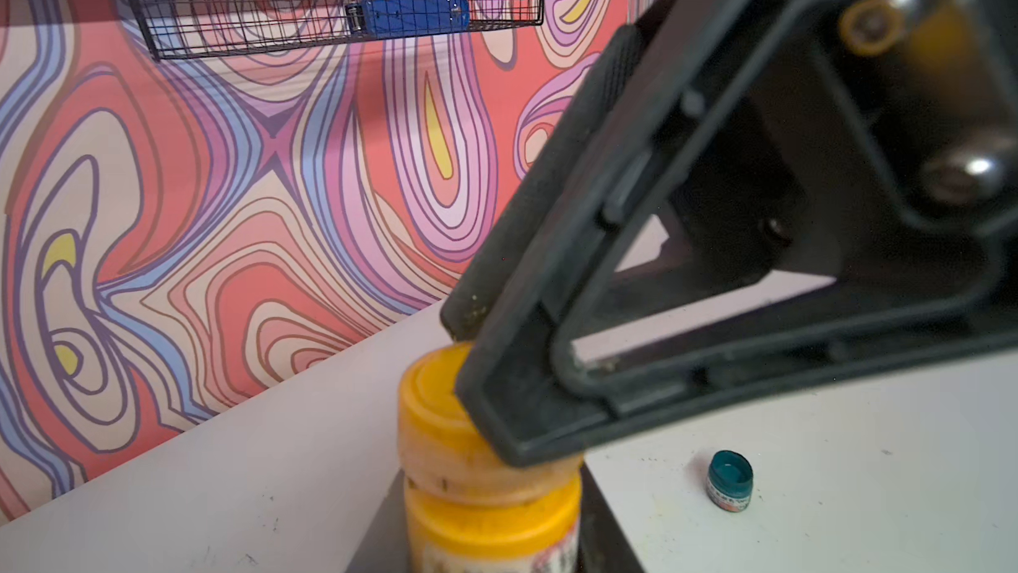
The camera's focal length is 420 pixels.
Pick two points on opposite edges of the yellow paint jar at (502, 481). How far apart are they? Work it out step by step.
Real size ≈ 3.0 cm
Opposite edges: (406, 481), (580, 481)
Size in pixels = 580 - 406 = 174 px
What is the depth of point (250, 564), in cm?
35.6
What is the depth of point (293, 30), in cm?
47.9
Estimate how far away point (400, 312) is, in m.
0.660
